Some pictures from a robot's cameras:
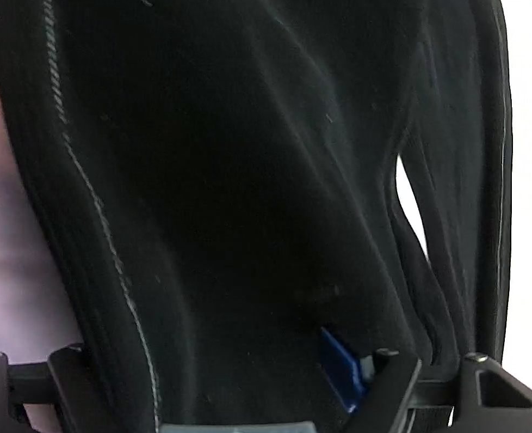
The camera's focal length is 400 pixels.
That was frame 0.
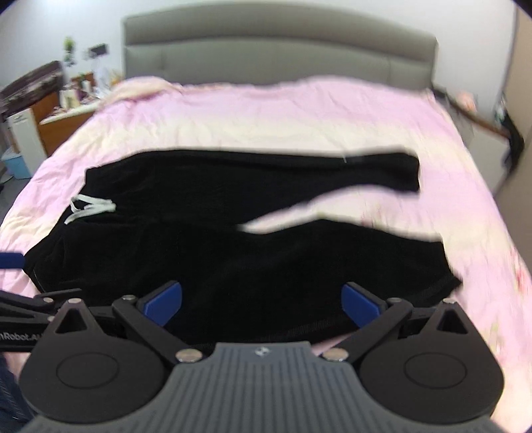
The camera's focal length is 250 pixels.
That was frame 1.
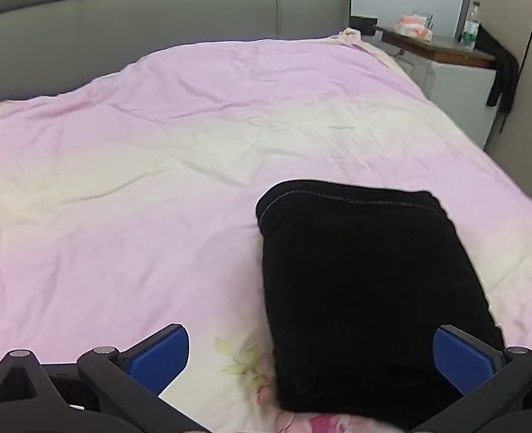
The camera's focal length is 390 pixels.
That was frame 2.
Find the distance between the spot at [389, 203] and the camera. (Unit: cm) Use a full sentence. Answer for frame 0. The camera sees the spot at [389, 203] at a depth of 20.6 centimetres.
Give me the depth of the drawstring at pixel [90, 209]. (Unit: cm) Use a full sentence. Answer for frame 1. Along the camera's viewing axis, the drawstring at pixel [90, 209] is 48.5 centimetres out.
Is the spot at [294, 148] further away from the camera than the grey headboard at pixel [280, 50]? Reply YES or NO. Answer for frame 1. NO
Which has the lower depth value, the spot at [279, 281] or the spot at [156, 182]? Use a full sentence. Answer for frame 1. The spot at [279, 281] and the spot at [156, 182] differ in depth, and the closer of them is the spot at [279, 281].
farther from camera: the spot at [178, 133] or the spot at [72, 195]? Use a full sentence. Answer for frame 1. Measured from the camera, the farther of the spot at [178, 133] and the spot at [72, 195] is the spot at [178, 133].
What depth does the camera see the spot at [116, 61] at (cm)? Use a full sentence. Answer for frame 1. Along the camera's viewing axis, the spot at [116, 61] is 118.0 centimetres out.
